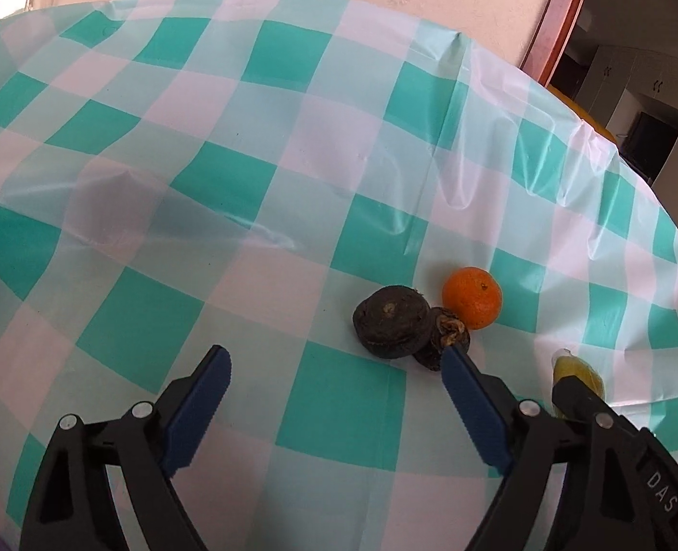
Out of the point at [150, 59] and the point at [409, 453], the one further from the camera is the point at [150, 59].
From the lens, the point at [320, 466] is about 10.9 cm away.
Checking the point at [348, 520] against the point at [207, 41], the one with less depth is the point at [348, 520].
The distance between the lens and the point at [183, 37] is 16.4 cm.
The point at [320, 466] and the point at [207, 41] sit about 29.6 cm from each other.
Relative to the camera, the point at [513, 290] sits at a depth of 20.2 cm.
